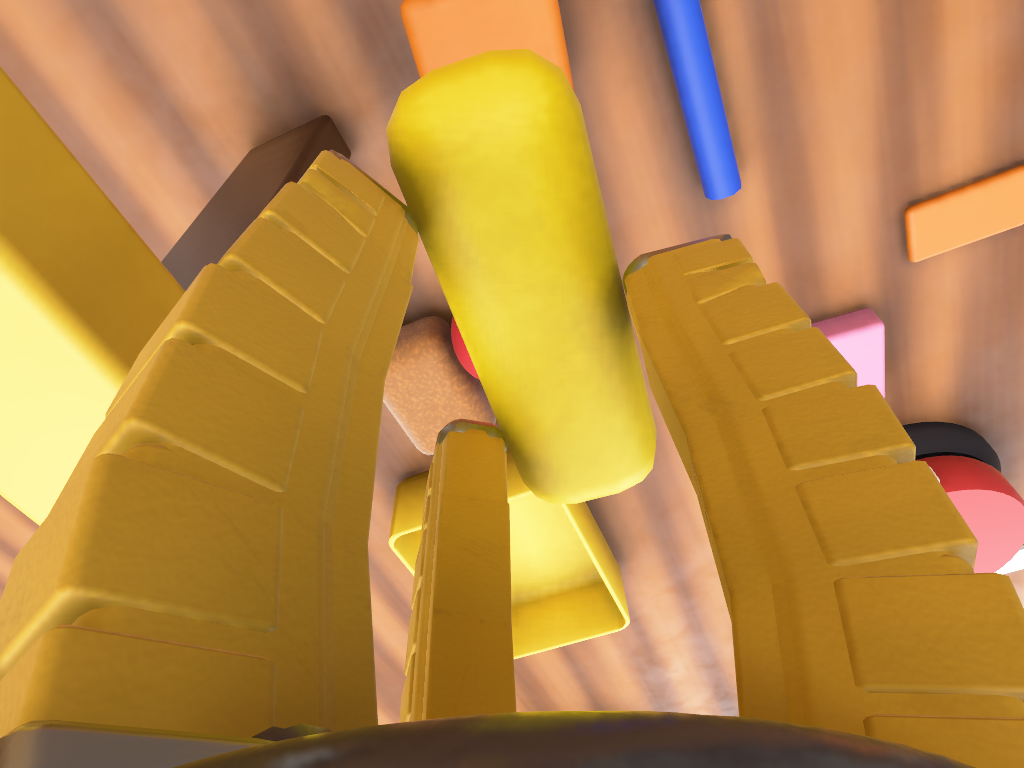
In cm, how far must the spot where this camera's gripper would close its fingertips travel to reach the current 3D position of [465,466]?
2.7

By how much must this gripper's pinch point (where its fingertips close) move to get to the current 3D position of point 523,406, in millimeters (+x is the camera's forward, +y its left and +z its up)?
(5, -4, -13)

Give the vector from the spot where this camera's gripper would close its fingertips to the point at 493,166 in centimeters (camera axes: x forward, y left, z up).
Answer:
(-2.6, 0.1, 2.5)

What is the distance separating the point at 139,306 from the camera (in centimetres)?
13.3

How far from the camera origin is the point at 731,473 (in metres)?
0.08

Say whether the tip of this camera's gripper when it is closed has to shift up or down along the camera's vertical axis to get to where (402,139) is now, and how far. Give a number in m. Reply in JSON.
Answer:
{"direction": "up", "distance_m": 0.030}

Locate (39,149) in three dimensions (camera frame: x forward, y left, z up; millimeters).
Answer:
(123, 84, 42)

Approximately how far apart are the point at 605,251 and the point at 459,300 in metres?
0.03

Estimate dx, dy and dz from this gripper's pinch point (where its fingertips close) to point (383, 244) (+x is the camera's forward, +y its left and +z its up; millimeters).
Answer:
(-30, 18, 12)

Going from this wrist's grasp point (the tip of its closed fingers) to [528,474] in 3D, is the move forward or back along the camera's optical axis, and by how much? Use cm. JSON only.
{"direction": "forward", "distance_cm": 2.0}

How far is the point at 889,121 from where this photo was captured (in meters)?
0.29

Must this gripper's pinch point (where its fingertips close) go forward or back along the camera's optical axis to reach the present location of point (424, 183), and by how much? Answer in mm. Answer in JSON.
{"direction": "back", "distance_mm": 23}

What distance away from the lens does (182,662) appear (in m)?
0.04

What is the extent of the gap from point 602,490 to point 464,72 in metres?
0.09

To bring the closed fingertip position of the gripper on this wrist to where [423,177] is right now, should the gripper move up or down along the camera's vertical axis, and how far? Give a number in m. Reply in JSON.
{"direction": "up", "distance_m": 0.024}

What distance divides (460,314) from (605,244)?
0.03 meters

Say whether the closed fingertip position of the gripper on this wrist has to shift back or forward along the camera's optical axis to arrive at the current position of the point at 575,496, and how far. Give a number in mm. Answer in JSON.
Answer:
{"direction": "forward", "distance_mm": 21}

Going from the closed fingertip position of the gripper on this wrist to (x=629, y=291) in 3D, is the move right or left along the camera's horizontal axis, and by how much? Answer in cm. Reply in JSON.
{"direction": "right", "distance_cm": 2.3}

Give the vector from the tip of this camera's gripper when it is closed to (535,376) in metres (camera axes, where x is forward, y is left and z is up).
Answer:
(-0.001, -0.006, -0.008)

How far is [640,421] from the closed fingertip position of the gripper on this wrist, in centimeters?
3.6
